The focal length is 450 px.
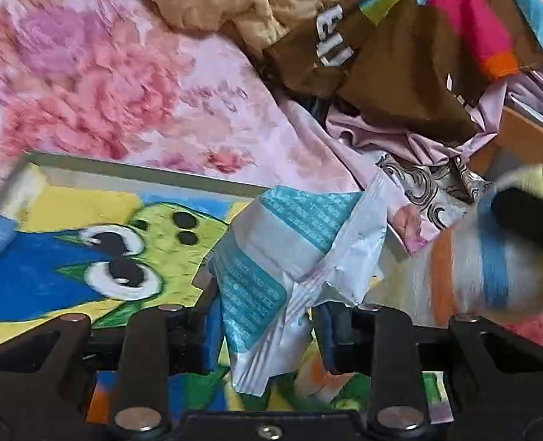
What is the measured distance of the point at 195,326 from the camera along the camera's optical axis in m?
0.106

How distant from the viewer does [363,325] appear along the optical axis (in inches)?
4.26

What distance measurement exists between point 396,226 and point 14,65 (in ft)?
1.575

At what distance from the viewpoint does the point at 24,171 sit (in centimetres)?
33.8

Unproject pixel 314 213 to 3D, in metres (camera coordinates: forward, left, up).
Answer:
(0.136, -0.013, 0.002)

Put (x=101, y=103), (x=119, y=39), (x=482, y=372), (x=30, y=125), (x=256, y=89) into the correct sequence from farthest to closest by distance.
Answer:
(x=256, y=89)
(x=119, y=39)
(x=101, y=103)
(x=30, y=125)
(x=482, y=372)

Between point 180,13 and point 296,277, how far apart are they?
21.98 inches

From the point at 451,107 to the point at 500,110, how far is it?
0.112 m

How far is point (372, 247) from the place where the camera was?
0.442 ft

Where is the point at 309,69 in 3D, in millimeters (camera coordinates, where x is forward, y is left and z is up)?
(638, -57, 225)

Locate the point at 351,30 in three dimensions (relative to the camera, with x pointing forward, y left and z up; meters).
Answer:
(0.635, -0.123, 0.290)

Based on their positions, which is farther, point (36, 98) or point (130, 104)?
point (130, 104)

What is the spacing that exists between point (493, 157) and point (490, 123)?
56mm

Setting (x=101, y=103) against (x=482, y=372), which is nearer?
(x=482, y=372)

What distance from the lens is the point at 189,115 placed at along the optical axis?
0.541 m

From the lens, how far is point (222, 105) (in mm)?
566

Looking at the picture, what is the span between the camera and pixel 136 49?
21.58 inches

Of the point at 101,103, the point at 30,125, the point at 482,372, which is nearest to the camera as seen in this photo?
the point at 482,372

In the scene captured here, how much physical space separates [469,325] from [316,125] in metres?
0.536

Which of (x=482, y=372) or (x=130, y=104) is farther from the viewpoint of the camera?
(x=130, y=104)

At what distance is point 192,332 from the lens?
10.5 centimetres

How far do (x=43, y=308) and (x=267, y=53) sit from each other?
47.5cm

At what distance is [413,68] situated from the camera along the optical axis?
55.9cm
